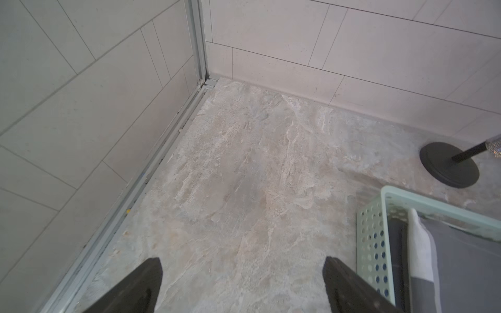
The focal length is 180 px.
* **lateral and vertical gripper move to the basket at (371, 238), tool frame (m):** right 0.197, then down 0.138
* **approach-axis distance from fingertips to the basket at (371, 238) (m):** 0.130
